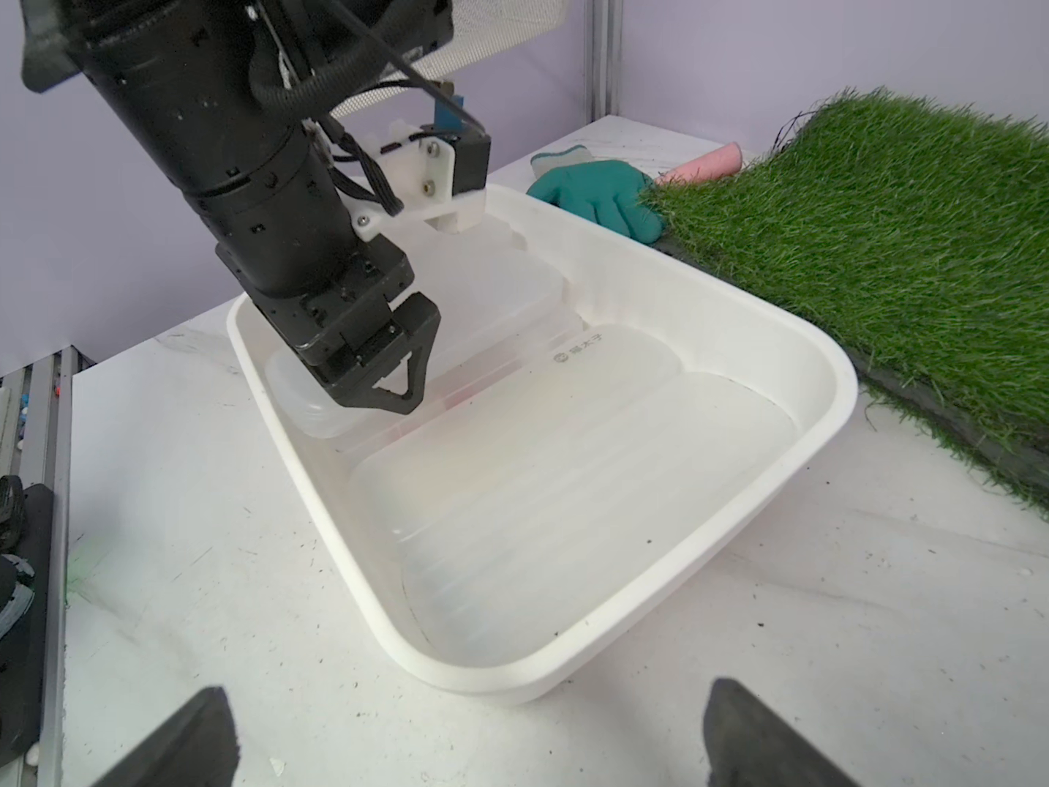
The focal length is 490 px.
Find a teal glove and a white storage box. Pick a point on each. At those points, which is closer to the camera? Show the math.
Teal glove: pixel (594, 190), depth ≈ 47.8 cm
White storage box: pixel (510, 528), depth ≈ 26.2 cm
Comparison: 26.2 < 47.8
Closer: white storage box
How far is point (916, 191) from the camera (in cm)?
36.9
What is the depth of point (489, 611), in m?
0.24
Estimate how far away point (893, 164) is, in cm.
38.8
